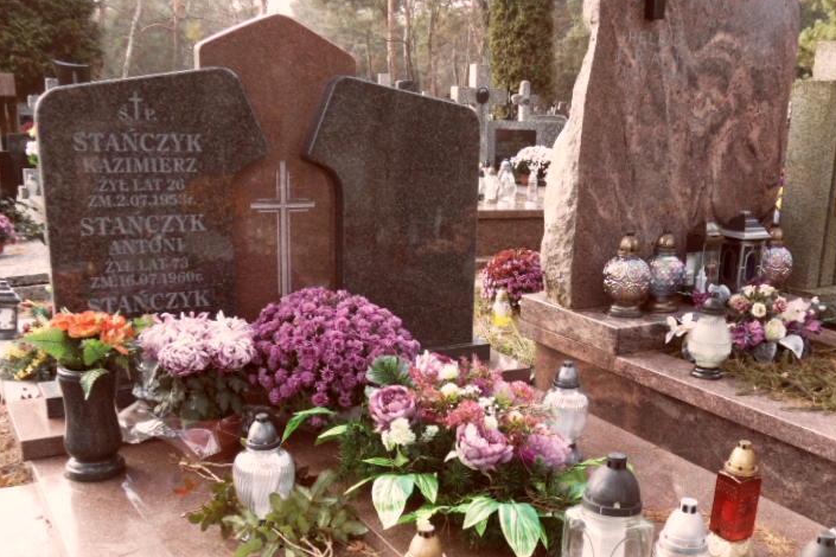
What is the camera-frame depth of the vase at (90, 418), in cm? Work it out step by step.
Edge pixels: (87, 370), (97, 482)
Physical span across the line of sight ≈ 27.2 cm
Span in pixels = sqrt((97 - 87)^2 + (482 - 370)^2) = 112 px
Focal length ≈ 840 px
Depth = focal length * physical span / span in pixels = 840 * 27.2 / 112 = 204.0 cm
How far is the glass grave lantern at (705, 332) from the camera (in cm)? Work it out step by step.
Edge pixels: (712, 287), (718, 378)
Physical span across the line of sight ≈ 28.6 cm
Span in pixels = sqrt((718 - 712)^2 + (378 - 287)^2) = 91 px
Depth = focal length * physical span / span in pixels = 840 * 28.6 / 91 = 264.0 cm
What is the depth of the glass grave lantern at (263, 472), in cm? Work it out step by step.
Edge pixels: (263, 412), (263, 519)
Physical span across the line of sight ≈ 23.4 cm
Span in pixels = 519 - 412 = 107 px
Depth = focal length * physical span / span in pixels = 840 * 23.4 / 107 = 183.7 cm
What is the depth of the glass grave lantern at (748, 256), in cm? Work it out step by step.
Edge pixels: (742, 211), (739, 288)
Physical span across the line of sight ≈ 32.5 cm
Span in pixels = sqrt((742 - 739)^2 + (288 - 211)^2) = 77 px
Depth = focal length * physical span / span in pixels = 840 * 32.5 / 77 = 354.5 cm
